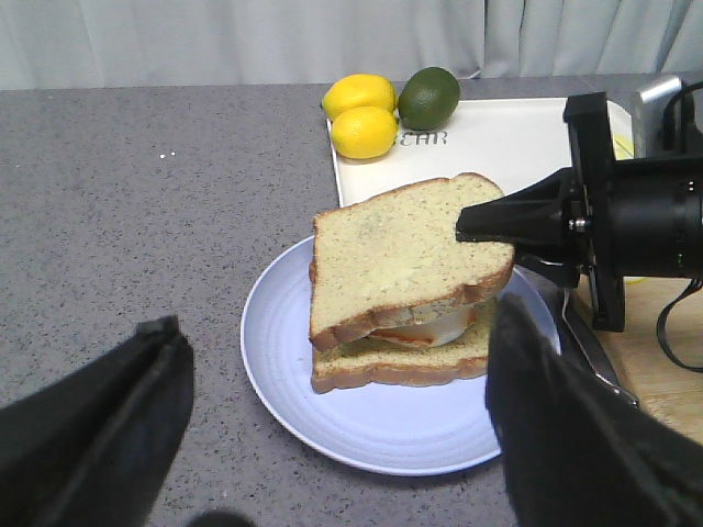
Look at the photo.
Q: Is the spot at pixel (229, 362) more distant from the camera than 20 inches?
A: Nope
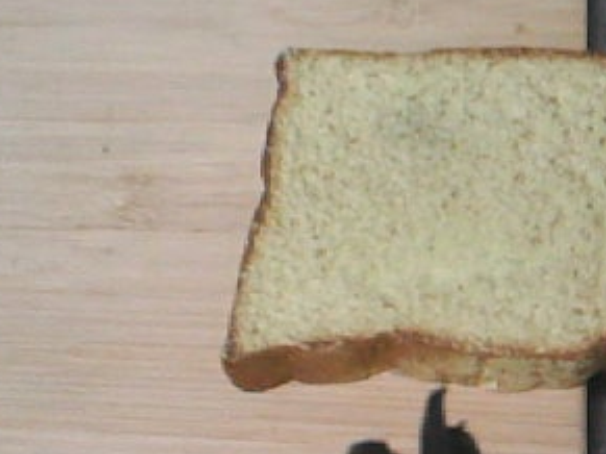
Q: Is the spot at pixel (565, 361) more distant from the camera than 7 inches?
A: Yep
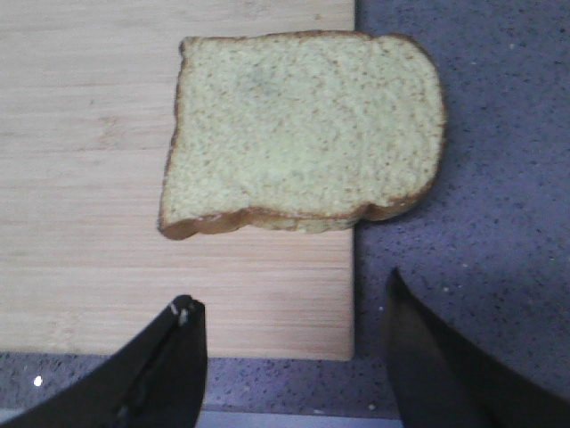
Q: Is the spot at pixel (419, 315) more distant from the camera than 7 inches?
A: Nope
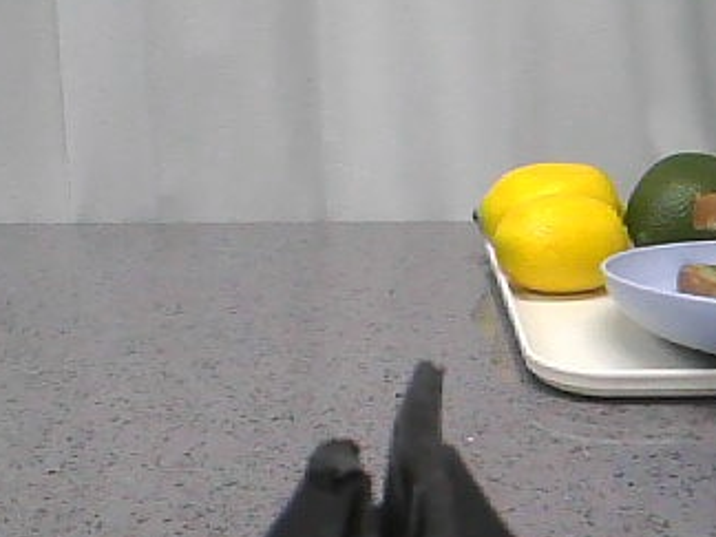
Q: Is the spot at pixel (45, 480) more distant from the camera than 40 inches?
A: Nope
